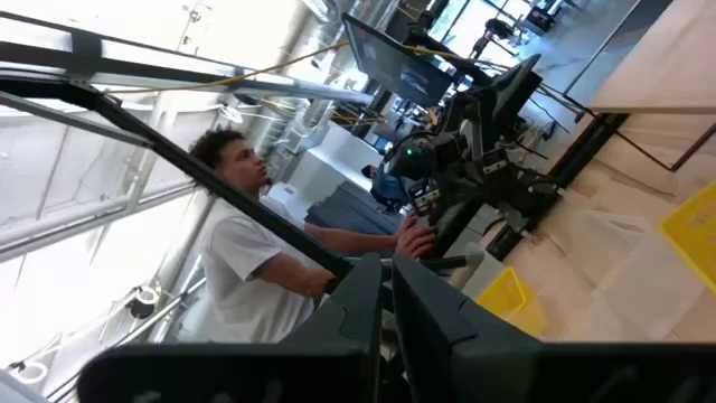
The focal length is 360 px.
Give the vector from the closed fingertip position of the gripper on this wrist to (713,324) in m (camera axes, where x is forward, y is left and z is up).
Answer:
(0.219, -0.315, -0.091)

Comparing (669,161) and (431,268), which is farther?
(431,268)

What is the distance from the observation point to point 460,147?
64.5 cm

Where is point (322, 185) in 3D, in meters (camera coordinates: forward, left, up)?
(4.788, 0.423, 0.242)

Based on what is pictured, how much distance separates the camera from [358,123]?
454.7 cm

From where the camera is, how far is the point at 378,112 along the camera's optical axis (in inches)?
174.05

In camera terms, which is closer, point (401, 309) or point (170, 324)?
point (401, 309)

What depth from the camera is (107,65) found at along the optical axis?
4.544 ft

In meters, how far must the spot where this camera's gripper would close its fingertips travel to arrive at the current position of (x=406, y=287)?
0.02

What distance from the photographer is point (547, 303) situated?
557mm

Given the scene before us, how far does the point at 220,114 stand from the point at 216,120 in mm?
77

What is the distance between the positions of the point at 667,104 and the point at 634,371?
0.39 meters

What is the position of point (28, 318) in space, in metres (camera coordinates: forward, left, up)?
(2.749, 2.490, -0.875)

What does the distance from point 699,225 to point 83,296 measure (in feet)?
13.23

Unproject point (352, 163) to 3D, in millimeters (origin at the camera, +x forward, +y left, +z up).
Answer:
(4725, 26, 514)

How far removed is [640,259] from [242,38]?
3408mm

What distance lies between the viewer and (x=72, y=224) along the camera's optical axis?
8.802 feet

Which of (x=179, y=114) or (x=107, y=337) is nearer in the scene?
(x=179, y=114)

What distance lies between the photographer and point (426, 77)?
1132 millimetres

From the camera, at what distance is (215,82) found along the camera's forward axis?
2057mm

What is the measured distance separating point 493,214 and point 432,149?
1.435 ft

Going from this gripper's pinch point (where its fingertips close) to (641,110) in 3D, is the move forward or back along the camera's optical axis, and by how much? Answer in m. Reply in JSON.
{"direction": "forward", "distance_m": 0.245}

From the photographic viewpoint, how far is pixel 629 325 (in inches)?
15.87

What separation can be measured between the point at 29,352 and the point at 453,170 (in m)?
3.76

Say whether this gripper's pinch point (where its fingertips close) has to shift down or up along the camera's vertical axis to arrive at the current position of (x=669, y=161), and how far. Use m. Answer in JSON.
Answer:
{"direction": "up", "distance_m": 0.077}

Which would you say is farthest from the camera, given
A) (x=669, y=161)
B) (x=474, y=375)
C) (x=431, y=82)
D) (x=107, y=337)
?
(x=107, y=337)

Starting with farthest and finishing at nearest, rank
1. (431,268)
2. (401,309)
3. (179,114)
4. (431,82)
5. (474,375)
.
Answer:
1. (179,114)
2. (431,82)
3. (431,268)
4. (401,309)
5. (474,375)
